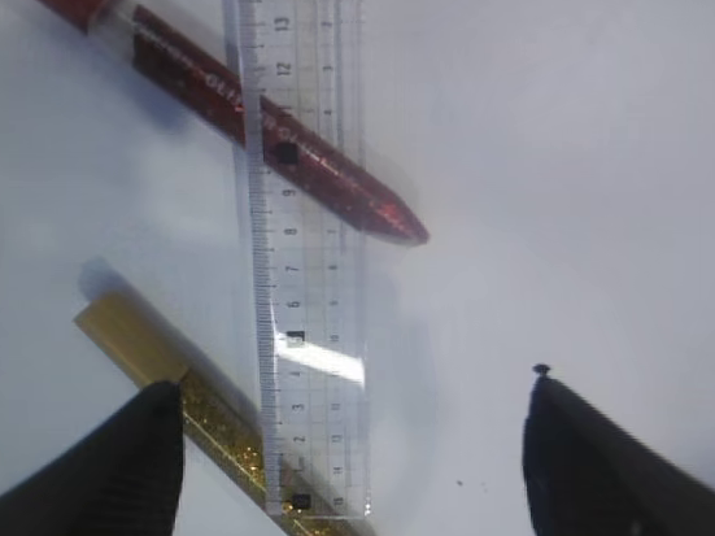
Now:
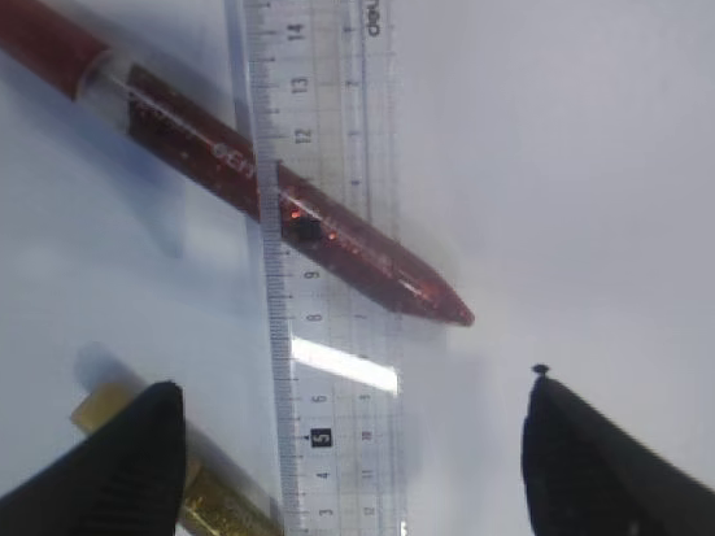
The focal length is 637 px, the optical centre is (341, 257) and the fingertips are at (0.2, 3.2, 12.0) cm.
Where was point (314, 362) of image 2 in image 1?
[290, 271]
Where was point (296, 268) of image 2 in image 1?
[276, 186]
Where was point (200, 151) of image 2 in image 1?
[194, 80]
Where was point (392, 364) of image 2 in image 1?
[358, 275]
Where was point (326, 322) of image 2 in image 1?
[301, 235]
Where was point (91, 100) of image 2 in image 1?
[101, 35]
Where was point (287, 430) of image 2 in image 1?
[265, 331]
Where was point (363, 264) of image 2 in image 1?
[334, 185]
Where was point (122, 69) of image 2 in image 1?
[129, 8]
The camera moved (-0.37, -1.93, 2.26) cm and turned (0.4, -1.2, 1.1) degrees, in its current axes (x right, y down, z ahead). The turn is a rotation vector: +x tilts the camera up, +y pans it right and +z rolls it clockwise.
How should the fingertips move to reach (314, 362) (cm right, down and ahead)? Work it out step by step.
Same point in image 1: (290, 271)
Lens distortion: small
With the camera's turn undone = (290, 271) rotated by (-0.4, 1.2, -1.1) degrees = (304, 276)
Parallax in y = 276 − 362 = -86 px
Pixels from centre = 276 − 257 = 19 px
Depth = (focal length × move down − pixels from centre × move ahead) ÷ parallax = (637 × (-1.93) − 19 × 2.26) ÷ (-86) = (-1229.41 − 42.94) ÷ (-86) = -1272.35 ÷ (-86) = 14.8 cm
Right of the camera = (x − centre x) × depth ÷ focal length = (314 − 341) × 14.8 ÷ 637 = -0.6 cm
Down from the camera = (y − centre y) × depth ÷ focal length = (362 − 257) × 14.8 ÷ 637 = 2.4 cm
From the fingertips = (right, down, depth) − fingertips = (-0.6, 2.4, 14.8) − (0.2, 3.2, 12.0) = (-0.8, -0.8, 2.8) cm
Between the fingers? no
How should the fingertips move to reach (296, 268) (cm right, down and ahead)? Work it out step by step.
Same point in image 1: (276, 186)
Lens distortion: small
With the camera's turn undone = (276, 186) rotated by (-0.4, 1.2, -1.1) degrees = (288, 192)
Parallax in y = 192 − 268 = -76 px
Pixels from centre = 192 − 257 = -65 px
Depth = (focal length × move down − pixels from centre × move ahead) ÷ parallax = (637 × (-1.93) − (-65) × 2.26) ÷ (-76) = (-1229.41 − (-146.9)) ÷ (-76) = -1082.51 ÷ (-76) = 14.2 cm
Right of the camera = (x − centre x) × depth ÷ focal length = (296 − 341) × 14.2 ÷ 637 = -1.0 cm
Down from the camera = (y − centre y) × depth ÷ focal length = (268 − 257) × 14.2 ÷ 637 = 0.2 cm
From the fingertips = (right, down, depth) − fingertips = (-1.0, 0.2, 14.2) − (0.2, 3.2, 12.0) = (-1.2, -3.0, 2.2) cm
Between the fingers? no
